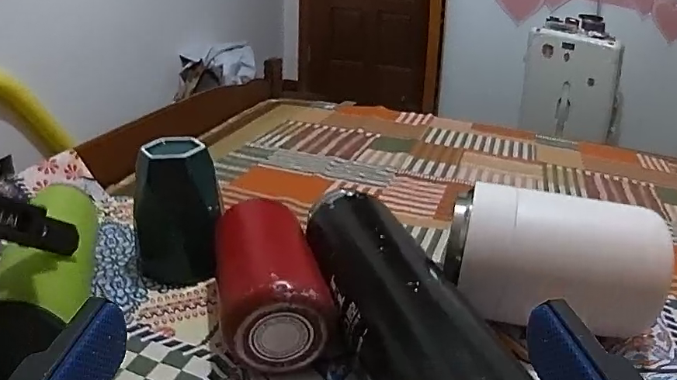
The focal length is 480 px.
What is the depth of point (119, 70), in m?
1.61
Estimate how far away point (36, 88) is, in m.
1.26
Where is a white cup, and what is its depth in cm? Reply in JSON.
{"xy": [563, 263], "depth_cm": 22.8}
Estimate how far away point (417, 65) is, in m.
2.68
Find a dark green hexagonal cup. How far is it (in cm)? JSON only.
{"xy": [175, 209], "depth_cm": 29.9}
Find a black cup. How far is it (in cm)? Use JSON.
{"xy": [415, 340], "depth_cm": 18.2}
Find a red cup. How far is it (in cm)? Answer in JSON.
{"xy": [272, 286], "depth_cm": 21.7}
